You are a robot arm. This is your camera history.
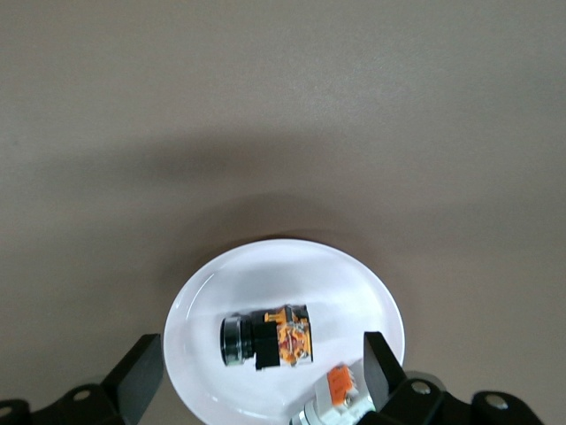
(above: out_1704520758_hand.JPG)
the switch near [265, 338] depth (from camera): 25 cm
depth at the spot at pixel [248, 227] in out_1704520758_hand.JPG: 26 cm
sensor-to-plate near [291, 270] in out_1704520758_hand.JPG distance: 27 cm
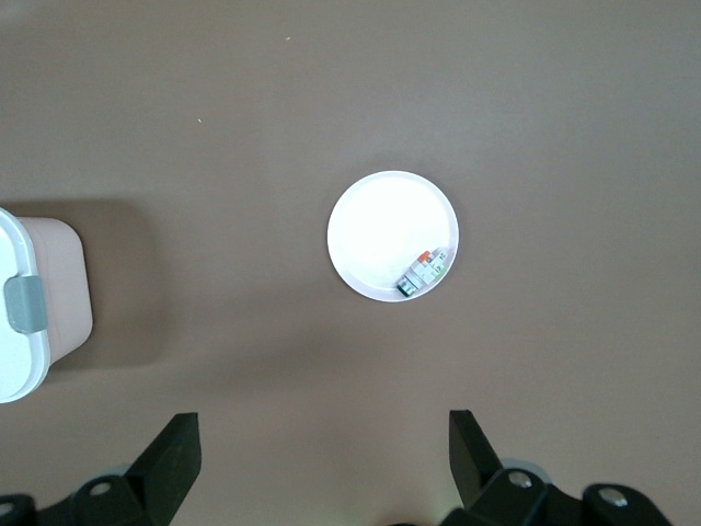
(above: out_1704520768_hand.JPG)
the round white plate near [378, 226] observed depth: 61 cm
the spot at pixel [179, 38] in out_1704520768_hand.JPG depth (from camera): 59 cm
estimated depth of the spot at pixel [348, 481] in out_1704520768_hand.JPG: 67 cm
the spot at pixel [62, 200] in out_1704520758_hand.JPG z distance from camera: 25 cm
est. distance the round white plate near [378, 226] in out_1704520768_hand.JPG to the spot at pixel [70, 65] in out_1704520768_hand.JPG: 49 cm
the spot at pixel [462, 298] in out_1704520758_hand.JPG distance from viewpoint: 28 cm
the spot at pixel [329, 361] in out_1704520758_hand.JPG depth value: 29 cm
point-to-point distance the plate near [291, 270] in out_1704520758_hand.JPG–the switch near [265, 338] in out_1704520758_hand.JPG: 5 cm
